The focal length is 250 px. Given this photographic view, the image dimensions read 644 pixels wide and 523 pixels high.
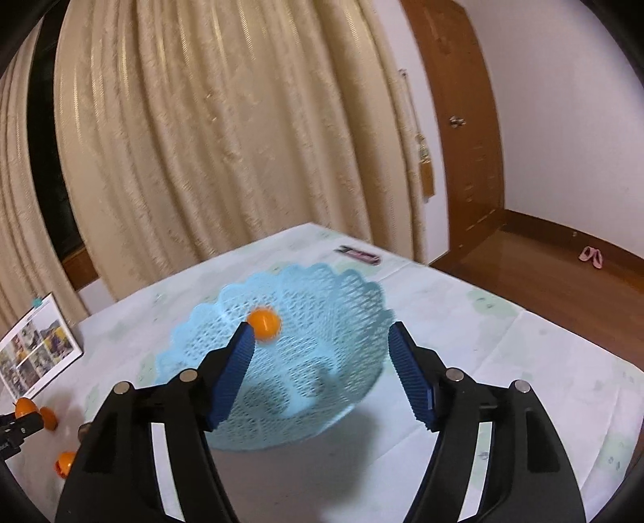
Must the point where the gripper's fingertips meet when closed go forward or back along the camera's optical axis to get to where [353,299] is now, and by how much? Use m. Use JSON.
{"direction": "forward", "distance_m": 0.108}

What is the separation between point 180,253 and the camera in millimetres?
699

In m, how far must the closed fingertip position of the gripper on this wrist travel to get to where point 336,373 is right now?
0.095

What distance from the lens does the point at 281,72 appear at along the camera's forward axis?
584mm

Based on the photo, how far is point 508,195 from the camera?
1.684 metres

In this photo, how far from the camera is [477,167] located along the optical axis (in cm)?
138.8

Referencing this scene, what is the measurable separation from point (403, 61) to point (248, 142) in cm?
92.5

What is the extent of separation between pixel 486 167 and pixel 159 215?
202.2cm

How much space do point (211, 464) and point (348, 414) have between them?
15.0 centimetres

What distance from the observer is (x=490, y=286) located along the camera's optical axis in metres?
1.286

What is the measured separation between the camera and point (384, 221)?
906 millimetres

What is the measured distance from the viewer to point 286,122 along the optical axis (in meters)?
0.681

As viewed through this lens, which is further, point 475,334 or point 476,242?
point 476,242

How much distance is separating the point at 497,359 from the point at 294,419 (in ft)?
0.579

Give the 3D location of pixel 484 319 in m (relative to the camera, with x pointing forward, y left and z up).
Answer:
(0.206, -0.167, -0.056)

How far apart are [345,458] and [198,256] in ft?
2.413

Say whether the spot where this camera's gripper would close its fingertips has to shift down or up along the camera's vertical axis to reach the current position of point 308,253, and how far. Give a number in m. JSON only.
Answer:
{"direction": "up", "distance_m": 0.055}

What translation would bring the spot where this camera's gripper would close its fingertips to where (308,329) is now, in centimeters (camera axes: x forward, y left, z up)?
(13.1, 1.2, -3.4)

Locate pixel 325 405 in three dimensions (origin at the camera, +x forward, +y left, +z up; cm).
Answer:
(15.5, -0.5, -10.0)

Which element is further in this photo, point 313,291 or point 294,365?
point 313,291

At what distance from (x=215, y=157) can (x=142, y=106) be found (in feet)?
1.041

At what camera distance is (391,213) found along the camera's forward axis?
0.887m

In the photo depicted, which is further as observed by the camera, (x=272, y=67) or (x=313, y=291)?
(x=272, y=67)

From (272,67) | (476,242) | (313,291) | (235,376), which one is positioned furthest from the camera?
(476,242)

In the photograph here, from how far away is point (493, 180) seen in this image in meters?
1.551

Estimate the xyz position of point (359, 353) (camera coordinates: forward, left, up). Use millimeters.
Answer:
(198, -34, -76)

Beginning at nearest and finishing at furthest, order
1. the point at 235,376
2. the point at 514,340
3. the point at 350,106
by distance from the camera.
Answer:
the point at 235,376, the point at 514,340, the point at 350,106
